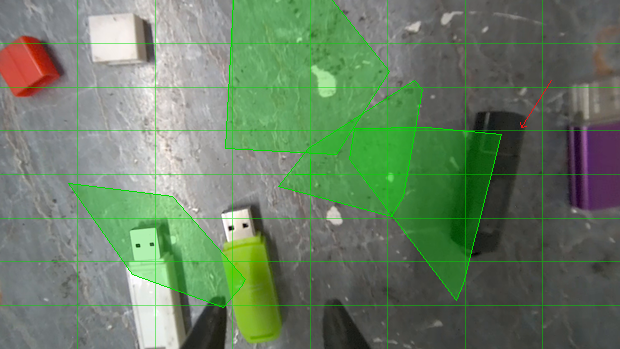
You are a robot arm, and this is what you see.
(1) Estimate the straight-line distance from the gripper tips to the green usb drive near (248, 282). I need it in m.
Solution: 0.026 m
